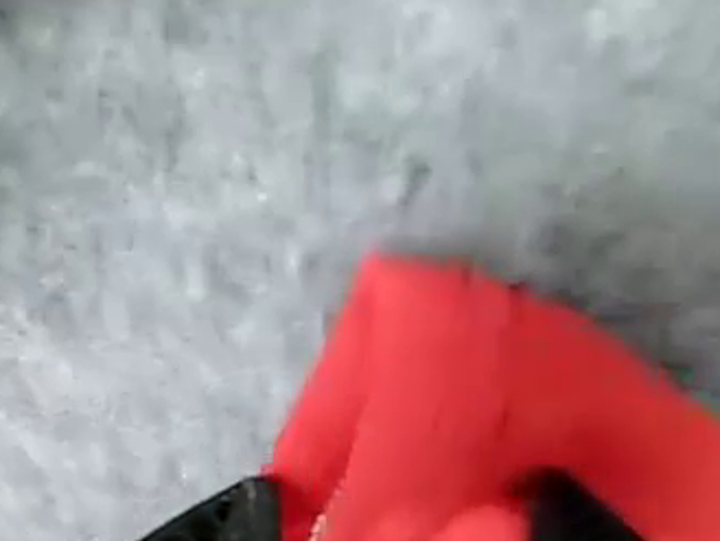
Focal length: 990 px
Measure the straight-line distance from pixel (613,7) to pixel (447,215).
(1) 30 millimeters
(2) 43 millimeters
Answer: (1) 30 millimeters
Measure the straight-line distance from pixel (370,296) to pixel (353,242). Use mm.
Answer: 8 millimeters.
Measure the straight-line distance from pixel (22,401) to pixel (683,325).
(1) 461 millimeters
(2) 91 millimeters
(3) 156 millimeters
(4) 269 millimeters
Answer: (2) 91 millimeters
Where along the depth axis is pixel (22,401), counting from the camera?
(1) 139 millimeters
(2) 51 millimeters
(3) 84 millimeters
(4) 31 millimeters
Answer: (1) 139 millimeters
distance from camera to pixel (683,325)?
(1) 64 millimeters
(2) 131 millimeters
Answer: (2) 131 millimeters
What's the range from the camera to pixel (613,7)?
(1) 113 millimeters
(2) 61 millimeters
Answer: (1) 113 millimeters
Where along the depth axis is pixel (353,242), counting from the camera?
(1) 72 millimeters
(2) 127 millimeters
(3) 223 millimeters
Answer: (2) 127 millimeters
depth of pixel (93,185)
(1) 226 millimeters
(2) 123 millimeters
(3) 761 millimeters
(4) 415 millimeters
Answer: (2) 123 millimeters
